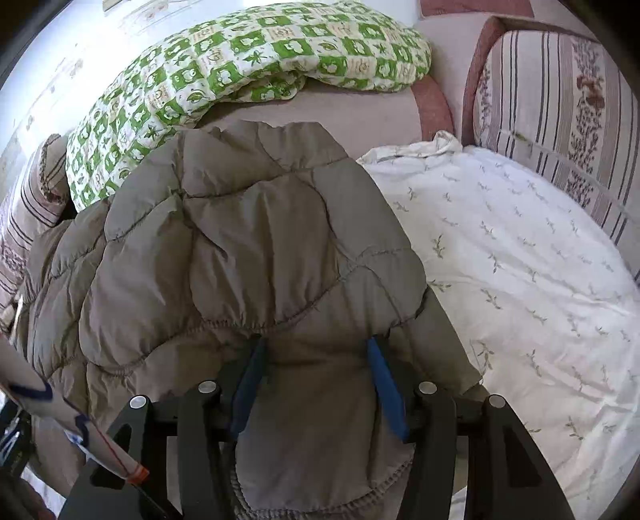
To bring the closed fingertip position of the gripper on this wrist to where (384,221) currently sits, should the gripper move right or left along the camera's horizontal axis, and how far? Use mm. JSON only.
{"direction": "right", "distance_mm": 39}

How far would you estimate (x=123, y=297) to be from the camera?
0.103 meters

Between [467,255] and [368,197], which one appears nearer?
[368,197]

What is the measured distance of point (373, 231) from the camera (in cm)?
13.5

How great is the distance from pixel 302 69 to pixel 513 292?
356 mm

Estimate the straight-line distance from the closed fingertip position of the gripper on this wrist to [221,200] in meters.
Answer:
0.105

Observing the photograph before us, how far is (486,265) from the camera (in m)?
0.188

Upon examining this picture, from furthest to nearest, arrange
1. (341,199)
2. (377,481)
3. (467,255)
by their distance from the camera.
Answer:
(467,255) → (341,199) → (377,481)

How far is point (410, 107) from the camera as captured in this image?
0.342 meters

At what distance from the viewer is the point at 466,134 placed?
0.385 meters

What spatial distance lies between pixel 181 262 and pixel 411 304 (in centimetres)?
12.2

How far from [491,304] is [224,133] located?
0.845 feet

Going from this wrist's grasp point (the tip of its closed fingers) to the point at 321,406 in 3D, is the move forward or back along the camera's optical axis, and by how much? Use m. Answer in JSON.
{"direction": "back", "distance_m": 0.029}

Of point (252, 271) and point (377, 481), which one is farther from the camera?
point (252, 271)

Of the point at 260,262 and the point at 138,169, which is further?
the point at 138,169

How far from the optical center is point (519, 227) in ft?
0.700

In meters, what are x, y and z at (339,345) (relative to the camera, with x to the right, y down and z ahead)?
(0.011, 0.034, 0.116)

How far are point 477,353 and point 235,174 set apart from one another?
0.209 meters

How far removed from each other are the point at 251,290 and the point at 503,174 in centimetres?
41.0

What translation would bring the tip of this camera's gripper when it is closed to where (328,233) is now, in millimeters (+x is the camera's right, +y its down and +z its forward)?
(6, -60, 10)

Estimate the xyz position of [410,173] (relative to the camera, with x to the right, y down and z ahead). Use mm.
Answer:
(139, -151, 321)

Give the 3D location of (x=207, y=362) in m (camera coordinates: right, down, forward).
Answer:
(-0.052, 0.042, 0.104)

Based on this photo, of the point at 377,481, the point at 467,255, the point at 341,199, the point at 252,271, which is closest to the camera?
the point at 377,481

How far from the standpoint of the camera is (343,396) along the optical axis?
10.4 cm

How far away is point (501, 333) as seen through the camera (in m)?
0.144

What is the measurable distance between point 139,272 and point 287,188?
102mm

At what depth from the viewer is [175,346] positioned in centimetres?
9.9
